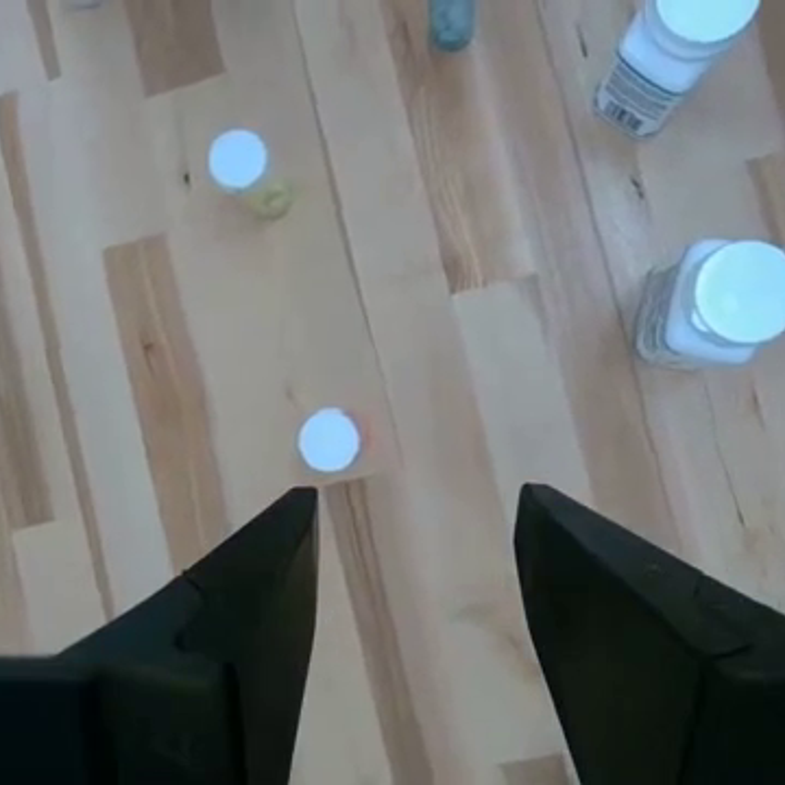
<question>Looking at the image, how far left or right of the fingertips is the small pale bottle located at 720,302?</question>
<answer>Right by 12.8 cm.</answer>
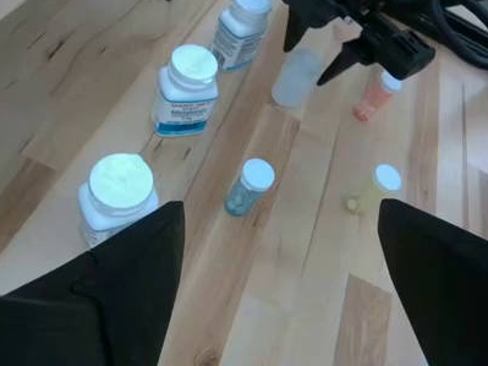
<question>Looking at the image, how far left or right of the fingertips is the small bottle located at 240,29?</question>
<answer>Left by 1.7 cm.</answer>
